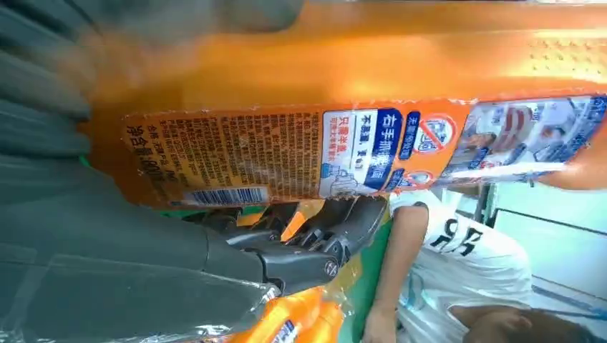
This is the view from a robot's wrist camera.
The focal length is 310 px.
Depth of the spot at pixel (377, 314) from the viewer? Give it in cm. 73.1 cm
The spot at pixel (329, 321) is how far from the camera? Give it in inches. 17.2 in
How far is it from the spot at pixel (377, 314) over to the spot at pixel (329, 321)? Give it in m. 0.349 m
